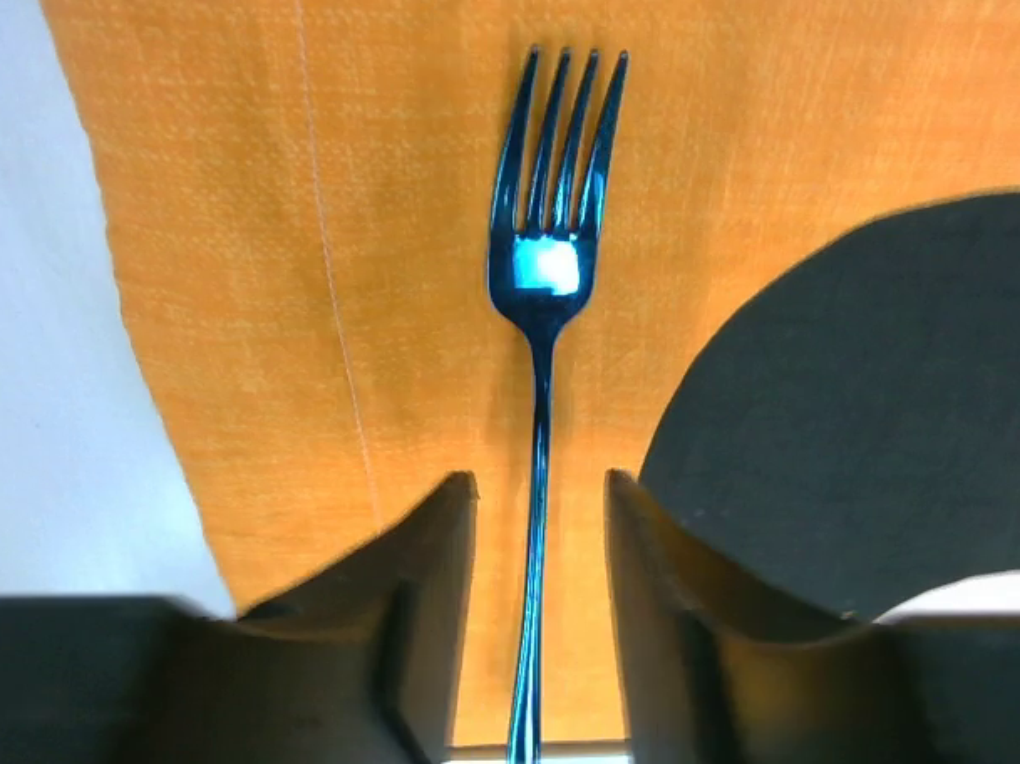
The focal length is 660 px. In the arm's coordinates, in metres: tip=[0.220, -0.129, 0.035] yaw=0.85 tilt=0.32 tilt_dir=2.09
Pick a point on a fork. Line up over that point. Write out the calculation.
Fork: pixel (541, 263)
Where the gripper would land: (529, 440)
Offset right in the image ≈ 0.003 m
Offset up in the image ≈ 0.048 m
Image right, in the arm's axes = (cos(yaw), sin(yaw)) = (cos(0.85), sin(0.85)) = (0.660, 0.751)
Image up, in the arm's axes = (-sin(yaw), cos(yaw)) = (-0.751, 0.660)
Move = offset right × image right + offset up × image up = 0.003 × (0.660, 0.751) + 0.048 × (-0.751, 0.660) = (-0.034, 0.034) m
New position = tip + move = (0.220, -0.129) + (-0.034, 0.034) = (0.186, -0.095) m
Distance to move = √((-0.034)² + 0.034²) = 0.048 m
Lined up to begin with (within 0.02 m)? 0.048 ≥ 0.02, so no
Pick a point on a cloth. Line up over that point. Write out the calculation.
Cloth: pixel (295, 151)
Where the gripper would land: (529, 440)
Offset right in the image ≈ -0.043 m
Offset up in the image ≈ 0.072 m
Image right, in the arm's axes = (cos(yaw), sin(yaw)) = (cos(0.85), sin(0.85)) = (0.660, 0.751)
Image up, in the arm's axes = (-sin(yaw), cos(yaw)) = (-0.751, 0.660)
Move = offset right × image right + offset up × image up = -0.043 × (0.660, 0.751) + 0.072 × (-0.751, 0.660) = (-0.082, 0.015) m
New position = tip + move = (0.220, -0.129) + (-0.082, 0.015) = (0.138, -0.114) m
Distance to move = √((-0.082)² + 0.015²) = 0.083 m
Lined up to begin with (within 0.02 m)? 0.083 ≥ 0.02, so no
